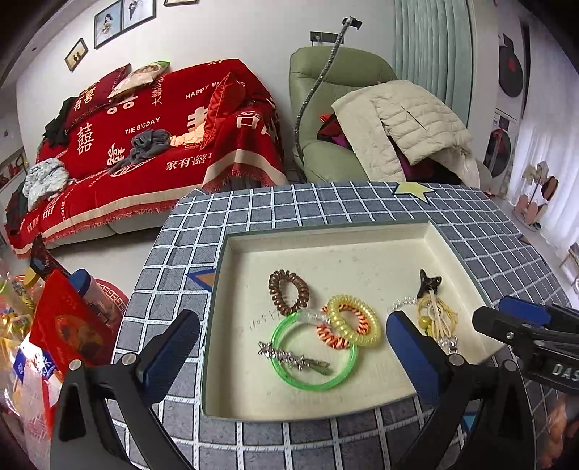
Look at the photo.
Which is closer to the camera if you compare the cream-lined tray located at column 326, row 410 and the red-covered sofa located at column 145, row 137?
Answer: the cream-lined tray
Camera distance of the silver star clip located at column 293, row 360?
Answer: approximately 16.6 cm
Where along the depth axis is the point at column 234, row 360, counting from the camera?
Answer: approximately 18.3 cm
Estimate depth: the green armchair located at column 318, row 105.
Answer: approximately 97.8 cm
the point at column 320, row 340 further than 50 cm from cam
(Y/N)
Answer: N
